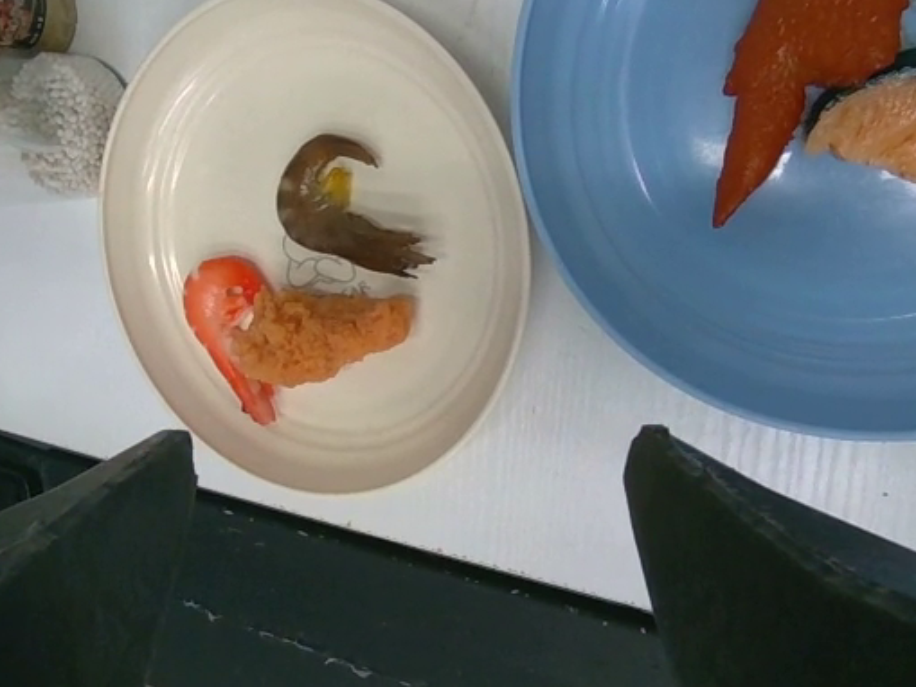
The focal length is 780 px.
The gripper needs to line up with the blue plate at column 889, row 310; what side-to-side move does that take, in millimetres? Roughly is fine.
right by 143
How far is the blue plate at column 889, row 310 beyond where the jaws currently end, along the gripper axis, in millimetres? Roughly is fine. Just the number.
75
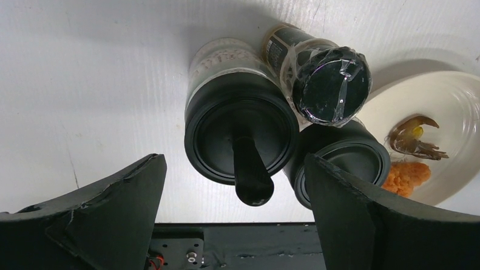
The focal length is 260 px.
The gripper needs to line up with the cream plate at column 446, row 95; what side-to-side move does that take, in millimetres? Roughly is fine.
right by 212
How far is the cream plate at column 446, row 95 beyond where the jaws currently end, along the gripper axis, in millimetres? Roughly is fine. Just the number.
111
